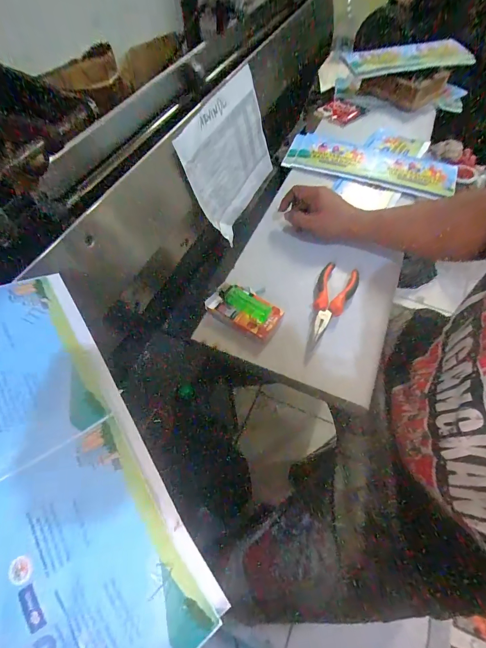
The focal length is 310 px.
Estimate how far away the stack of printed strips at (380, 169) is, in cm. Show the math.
Endpoints: (289, 147), (455, 184)
Actual size ~ 34.3 cm
Size in the image = sqrt((455 - 289)**2 + (184 - 147)**2) = 170 px
Distance = focal length * actual size / size in the image = 310 * 34.3 / 170 = 62.5 cm
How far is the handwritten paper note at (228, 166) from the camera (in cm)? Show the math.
Endpoints: (248, 65), (230, 245)
Actual size ~ 35.5 cm
Size in the image = sqrt((248 - 230)**2 + (245 - 65)**2) = 181 px
Distance = focal length * actual size / size in the image = 310 * 35.5 / 181 = 60.8 cm
